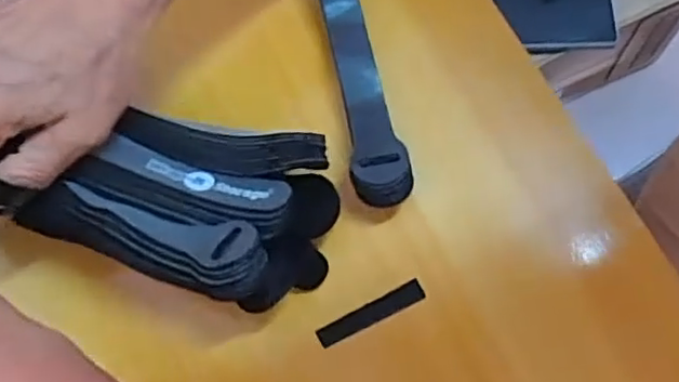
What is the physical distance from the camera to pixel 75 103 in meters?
0.277

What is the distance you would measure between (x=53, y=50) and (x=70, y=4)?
0.83 inches

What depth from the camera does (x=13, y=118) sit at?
0.270 meters

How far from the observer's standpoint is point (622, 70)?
2.828ft

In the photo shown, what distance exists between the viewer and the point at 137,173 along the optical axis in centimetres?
30.5

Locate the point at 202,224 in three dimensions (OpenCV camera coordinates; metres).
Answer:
(-0.058, 0.014, 0.296)

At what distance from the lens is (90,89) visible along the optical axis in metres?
0.279

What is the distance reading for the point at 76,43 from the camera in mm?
275

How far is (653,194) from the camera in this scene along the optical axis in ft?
1.560

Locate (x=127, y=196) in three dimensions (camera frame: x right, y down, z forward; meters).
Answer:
(-0.092, 0.002, 0.304)

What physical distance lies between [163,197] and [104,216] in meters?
0.025

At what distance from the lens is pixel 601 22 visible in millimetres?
717

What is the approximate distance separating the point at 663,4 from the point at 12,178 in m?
0.693

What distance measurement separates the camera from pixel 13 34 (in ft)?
0.889

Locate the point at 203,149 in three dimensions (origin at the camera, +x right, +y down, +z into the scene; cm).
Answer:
(-6.1, -1.9, 31.1)

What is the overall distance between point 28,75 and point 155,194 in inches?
2.75
